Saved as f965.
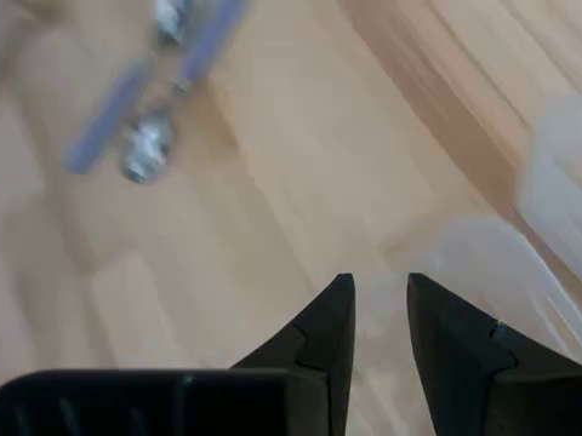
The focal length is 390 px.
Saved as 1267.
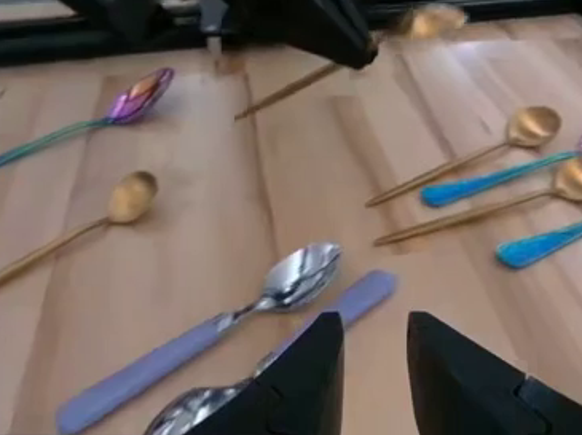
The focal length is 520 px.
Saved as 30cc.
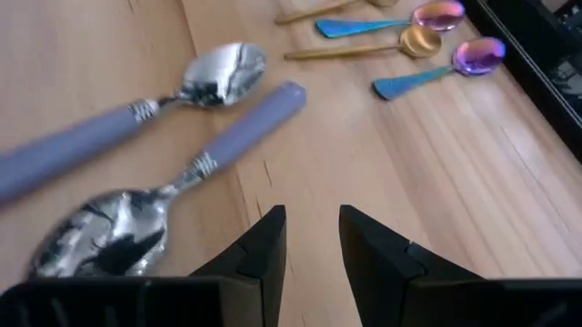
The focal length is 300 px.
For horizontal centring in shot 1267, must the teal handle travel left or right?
left
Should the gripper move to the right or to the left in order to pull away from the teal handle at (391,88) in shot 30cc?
left
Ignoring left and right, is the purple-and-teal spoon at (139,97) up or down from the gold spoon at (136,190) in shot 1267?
up
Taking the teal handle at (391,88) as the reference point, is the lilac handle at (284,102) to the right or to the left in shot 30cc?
left
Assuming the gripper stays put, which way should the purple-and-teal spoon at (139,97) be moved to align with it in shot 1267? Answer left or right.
right
